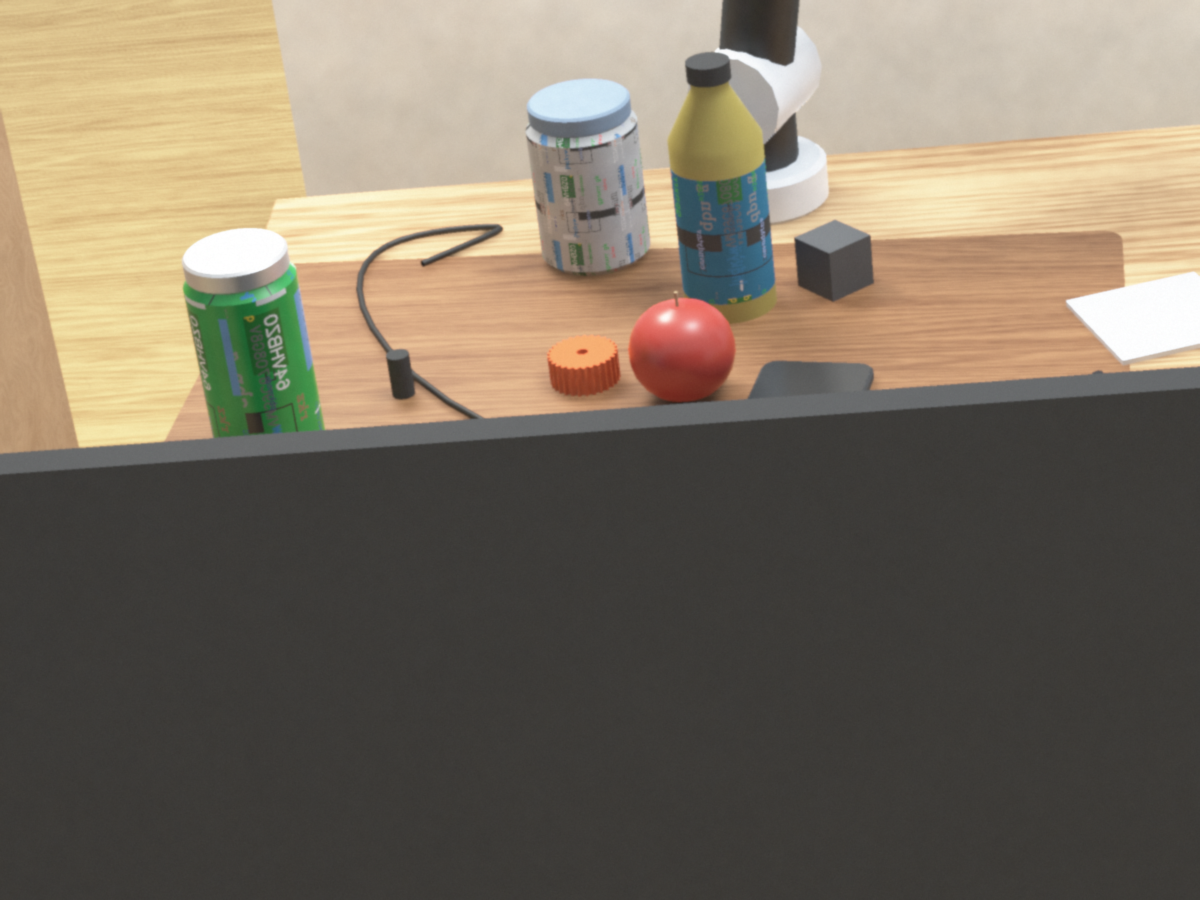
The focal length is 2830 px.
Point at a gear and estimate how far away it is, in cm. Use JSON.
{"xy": [584, 365], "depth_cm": 186.3}
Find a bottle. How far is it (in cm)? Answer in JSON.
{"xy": [721, 196], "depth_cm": 189.0}
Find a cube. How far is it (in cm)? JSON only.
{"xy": [834, 260], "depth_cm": 193.6}
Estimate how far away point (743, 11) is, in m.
2.00
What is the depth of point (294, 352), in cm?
178.8
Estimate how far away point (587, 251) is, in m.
2.01
